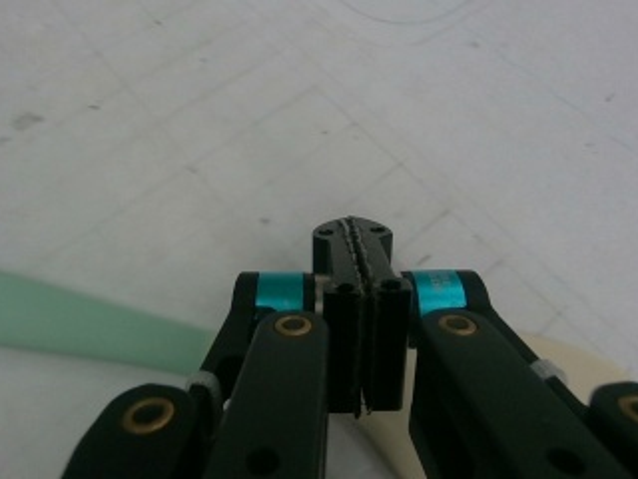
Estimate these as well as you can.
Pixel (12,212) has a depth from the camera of 5 inches.
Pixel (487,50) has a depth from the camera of 6 inches.
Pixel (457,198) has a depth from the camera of 5 inches.
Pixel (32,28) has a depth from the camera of 6 inches.
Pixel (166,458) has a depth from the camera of 2 inches.
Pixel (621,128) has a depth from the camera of 5 inches.
